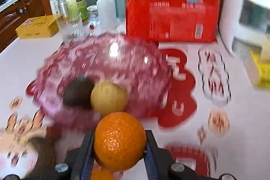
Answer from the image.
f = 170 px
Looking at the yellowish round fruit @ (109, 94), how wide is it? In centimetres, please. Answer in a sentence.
The estimated width of the yellowish round fruit @ (109, 94) is 6.7 centimetres.
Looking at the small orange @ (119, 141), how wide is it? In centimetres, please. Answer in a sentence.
The estimated width of the small orange @ (119, 141) is 3.3 centimetres.
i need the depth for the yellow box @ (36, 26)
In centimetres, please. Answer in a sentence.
The yellow box @ (36, 26) sits 56.7 centimetres from the camera.
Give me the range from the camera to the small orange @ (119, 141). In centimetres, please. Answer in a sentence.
From the lens, the small orange @ (119, 141) is about 9.7 centimetres away.
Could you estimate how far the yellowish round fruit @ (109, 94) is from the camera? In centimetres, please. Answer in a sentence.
The yellowish round fruit @ (109, 94) has a depth from the camera of 28.7 centimetres.
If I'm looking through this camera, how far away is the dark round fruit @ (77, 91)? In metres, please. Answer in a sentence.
The distance between the lens and the dark round fruit @ (77, 91) is 0.317 metres.
